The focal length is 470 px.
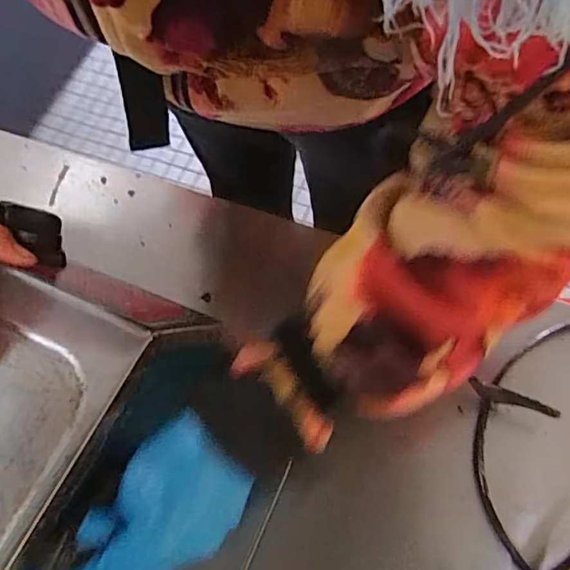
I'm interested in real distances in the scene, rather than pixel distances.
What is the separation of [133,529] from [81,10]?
0.782 ft

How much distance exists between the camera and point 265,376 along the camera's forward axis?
25.2 centimetres

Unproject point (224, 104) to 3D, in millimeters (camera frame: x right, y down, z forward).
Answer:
(-39, -124, 405)

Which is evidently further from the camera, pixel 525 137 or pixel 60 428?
pixel 60 428

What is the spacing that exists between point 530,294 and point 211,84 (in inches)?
10.88

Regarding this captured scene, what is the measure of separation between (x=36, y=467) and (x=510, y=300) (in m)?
0.265

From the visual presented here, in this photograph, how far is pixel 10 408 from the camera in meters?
0.280

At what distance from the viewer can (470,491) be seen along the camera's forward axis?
0.298 metres

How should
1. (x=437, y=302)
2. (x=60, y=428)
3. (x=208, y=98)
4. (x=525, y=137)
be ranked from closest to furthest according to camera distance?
(x=525, y=137)
(x=437, y=302)
(x=60, y=428)
(x=208, y=98)

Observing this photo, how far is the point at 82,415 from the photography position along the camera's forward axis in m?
0.269

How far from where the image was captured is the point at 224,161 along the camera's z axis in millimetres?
736

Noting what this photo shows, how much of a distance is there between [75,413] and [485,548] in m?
0.271

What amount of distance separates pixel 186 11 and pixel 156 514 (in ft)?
0.751

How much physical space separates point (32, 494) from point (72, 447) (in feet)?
0.100

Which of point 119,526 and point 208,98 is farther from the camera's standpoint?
point 208,98

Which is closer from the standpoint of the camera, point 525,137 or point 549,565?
point 525,137

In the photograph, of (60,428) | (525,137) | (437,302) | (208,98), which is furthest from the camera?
(208,98)

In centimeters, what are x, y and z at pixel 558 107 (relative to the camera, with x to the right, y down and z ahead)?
(10.4, -6.2, 18.3)

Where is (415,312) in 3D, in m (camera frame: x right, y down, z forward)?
(0.067, 0.017, 0.233)

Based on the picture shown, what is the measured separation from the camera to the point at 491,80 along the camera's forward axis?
7.85 inches

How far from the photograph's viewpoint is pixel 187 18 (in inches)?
9.06

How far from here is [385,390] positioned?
24.0cm

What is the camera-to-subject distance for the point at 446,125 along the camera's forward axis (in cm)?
27.4
